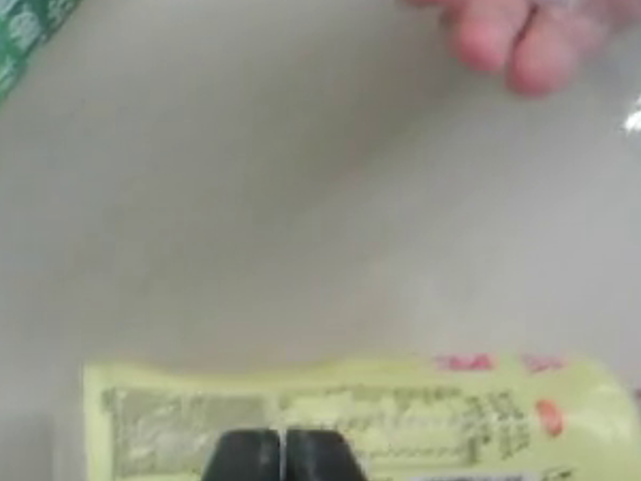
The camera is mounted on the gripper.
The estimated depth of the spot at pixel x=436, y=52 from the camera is 14.3 inches.
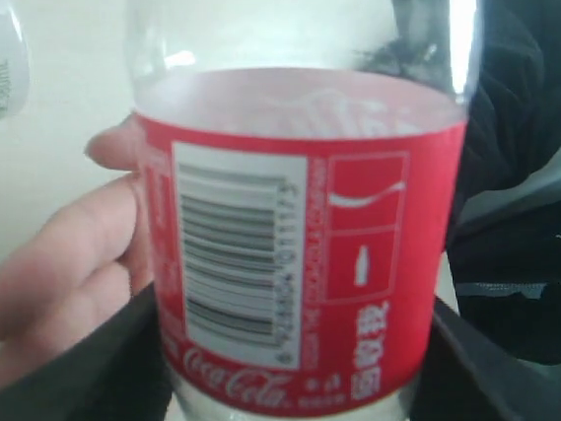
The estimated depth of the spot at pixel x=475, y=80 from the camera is 15.4 inches.
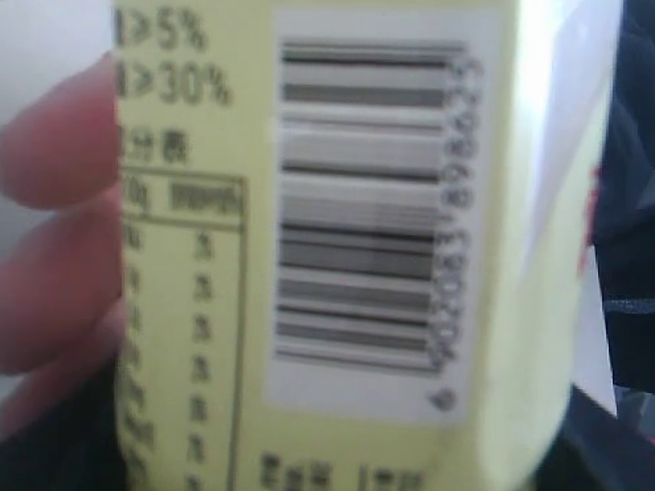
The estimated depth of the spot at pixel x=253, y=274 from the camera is 2.4 inches.
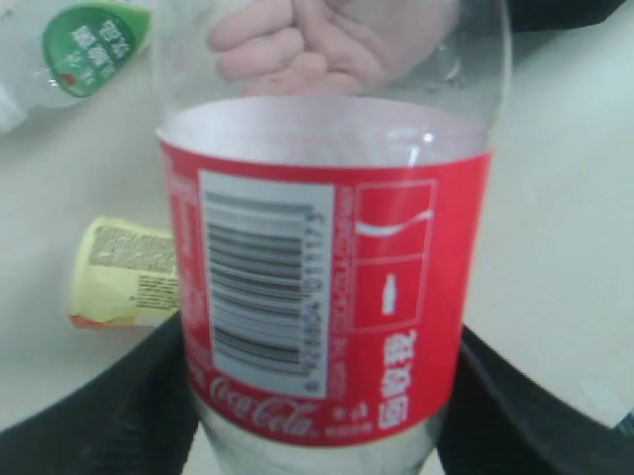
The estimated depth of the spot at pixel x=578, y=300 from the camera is 14.4 inches.
